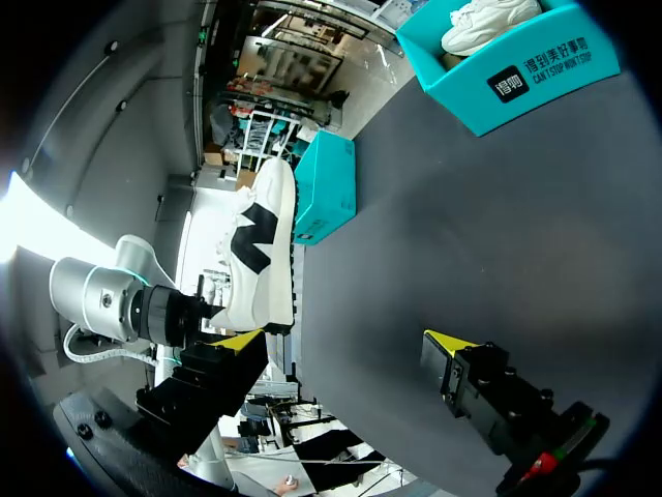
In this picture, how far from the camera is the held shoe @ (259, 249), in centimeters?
26.9
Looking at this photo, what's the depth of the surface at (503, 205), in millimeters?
252
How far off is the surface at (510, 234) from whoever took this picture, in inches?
9.5
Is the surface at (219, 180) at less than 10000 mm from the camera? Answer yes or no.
yes
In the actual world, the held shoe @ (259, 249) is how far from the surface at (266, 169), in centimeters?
13.9
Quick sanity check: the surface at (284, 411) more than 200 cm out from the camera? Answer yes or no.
yes
